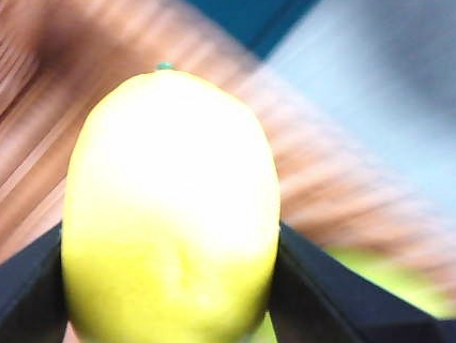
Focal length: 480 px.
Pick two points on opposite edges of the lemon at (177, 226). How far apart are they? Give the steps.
True span ≈ 4.8 cm
Endpoints: (63, 226), (277, 226)
Span in the image = 277 − 63 = 214 px
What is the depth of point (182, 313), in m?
0.098
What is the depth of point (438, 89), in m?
0.293
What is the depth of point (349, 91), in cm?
28.9
